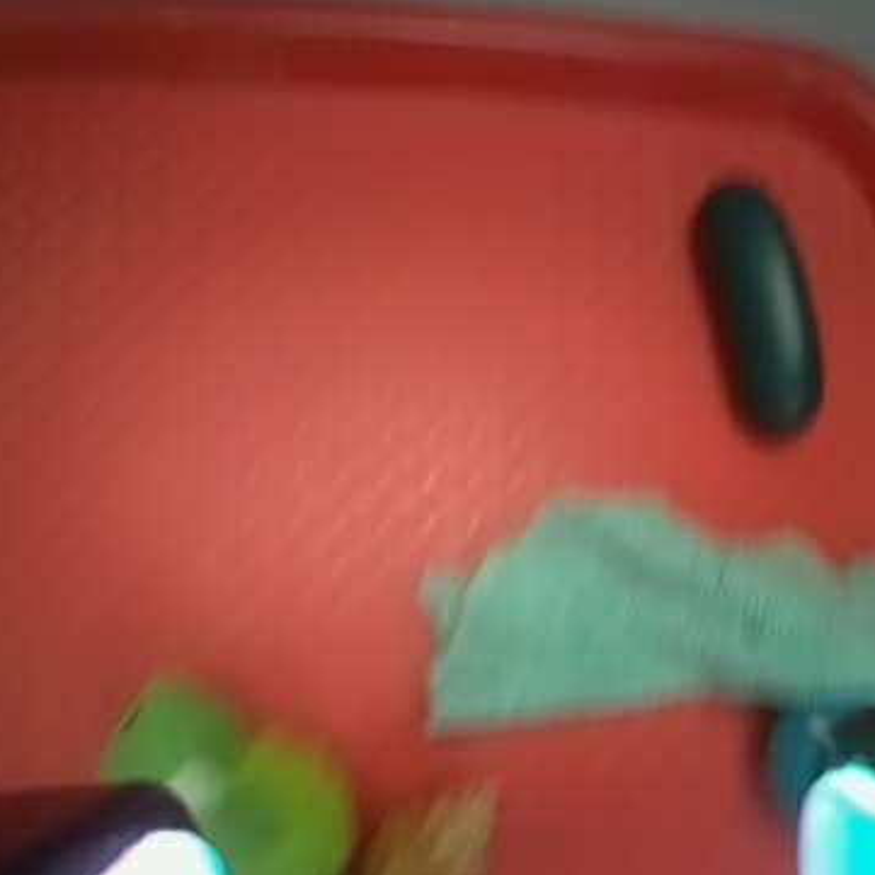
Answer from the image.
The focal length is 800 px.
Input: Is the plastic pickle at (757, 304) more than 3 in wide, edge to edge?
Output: No.
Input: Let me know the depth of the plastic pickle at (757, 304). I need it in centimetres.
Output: Approximately 21.9 cm.
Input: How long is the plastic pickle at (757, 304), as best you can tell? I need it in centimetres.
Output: Approximately 7.2 cm.
